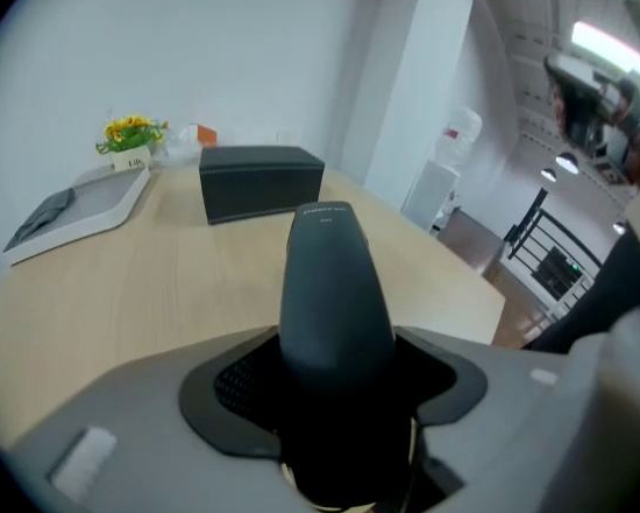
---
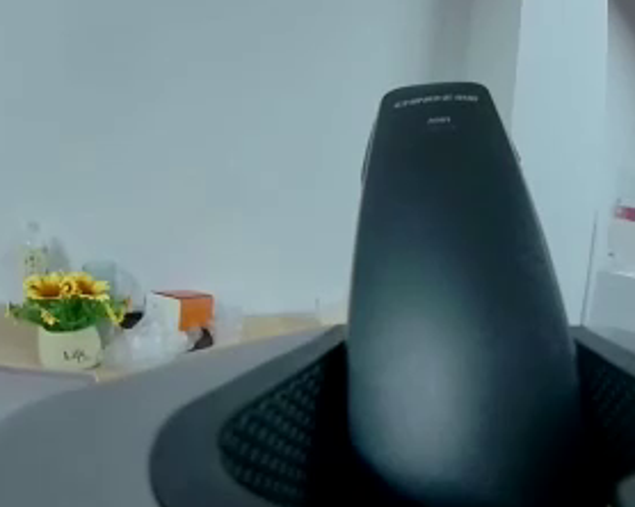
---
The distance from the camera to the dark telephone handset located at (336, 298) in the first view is 100 mm.
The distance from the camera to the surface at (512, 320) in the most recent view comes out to 84 mm.
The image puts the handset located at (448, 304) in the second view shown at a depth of 94 mm.
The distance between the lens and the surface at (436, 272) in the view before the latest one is 264 mm.
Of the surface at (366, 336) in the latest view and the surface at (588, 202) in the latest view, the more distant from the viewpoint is the surface at (588, 202) in the latest view.
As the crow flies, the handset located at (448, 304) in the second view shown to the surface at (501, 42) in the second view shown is 1136 mm.
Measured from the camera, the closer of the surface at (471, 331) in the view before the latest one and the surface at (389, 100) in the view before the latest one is the surface at (471, 331) in the view before the latest one.
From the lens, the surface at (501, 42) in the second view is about 844 mm away.
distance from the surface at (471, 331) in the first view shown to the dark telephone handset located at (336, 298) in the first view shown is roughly 230 mm
